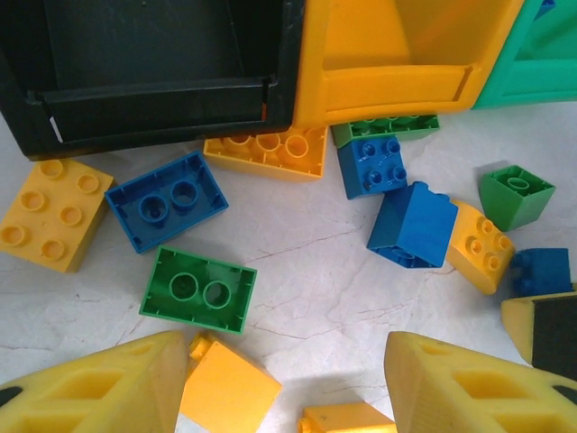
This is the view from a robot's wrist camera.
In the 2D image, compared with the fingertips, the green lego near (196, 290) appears higher.
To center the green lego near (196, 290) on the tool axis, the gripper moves 4.1 cm to the left and 3.1 cm down.
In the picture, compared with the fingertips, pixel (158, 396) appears lower.
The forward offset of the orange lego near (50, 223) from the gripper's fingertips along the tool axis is 6.9 cm.
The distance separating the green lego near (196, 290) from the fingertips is 8.3 cm.
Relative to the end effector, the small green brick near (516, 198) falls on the right.
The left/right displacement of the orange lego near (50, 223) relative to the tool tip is 10.2 cm to the left.
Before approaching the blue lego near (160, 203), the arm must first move 6.0 cm to the left and 0.4 cm up.
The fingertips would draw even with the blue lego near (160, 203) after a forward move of 8.9 cm.
